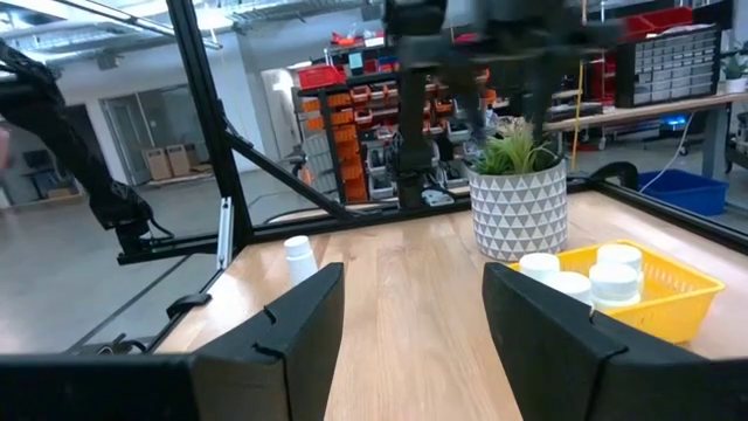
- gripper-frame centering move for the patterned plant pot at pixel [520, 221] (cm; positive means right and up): 18.0, -13.4
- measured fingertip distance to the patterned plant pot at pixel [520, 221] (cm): 43.6
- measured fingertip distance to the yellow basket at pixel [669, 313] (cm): 31.3
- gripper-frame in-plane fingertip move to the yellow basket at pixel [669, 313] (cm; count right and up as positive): 23.0, -13.2
